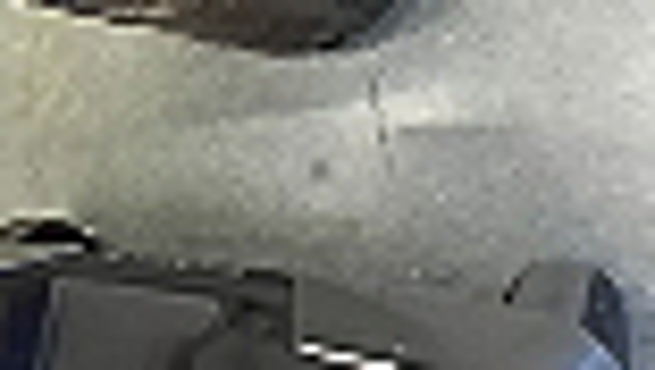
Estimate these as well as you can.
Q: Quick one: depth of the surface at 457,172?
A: 682 mm.
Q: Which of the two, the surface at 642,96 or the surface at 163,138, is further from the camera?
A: The surface at 163,138.
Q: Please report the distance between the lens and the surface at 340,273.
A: 747 mm.
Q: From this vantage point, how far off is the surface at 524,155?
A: 653 mm.
